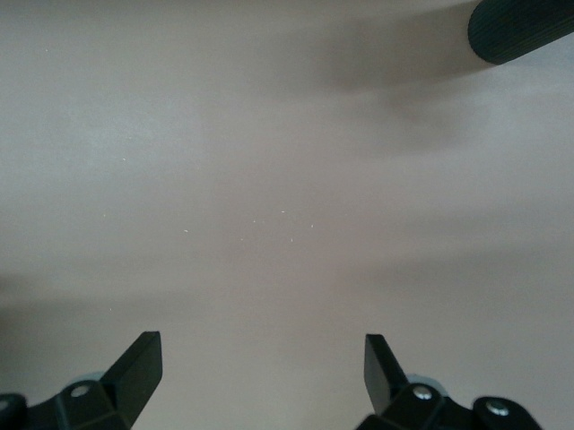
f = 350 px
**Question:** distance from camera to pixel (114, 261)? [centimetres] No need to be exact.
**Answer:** 55 cm.

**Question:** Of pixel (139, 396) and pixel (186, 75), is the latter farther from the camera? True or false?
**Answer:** True.

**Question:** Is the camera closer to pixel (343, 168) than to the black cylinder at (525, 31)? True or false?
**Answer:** False.

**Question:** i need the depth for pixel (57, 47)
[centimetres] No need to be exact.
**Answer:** 50 cm.

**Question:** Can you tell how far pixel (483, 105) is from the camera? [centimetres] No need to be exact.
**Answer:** 49 cm.

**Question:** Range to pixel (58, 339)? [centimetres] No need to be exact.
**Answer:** 58 cm.

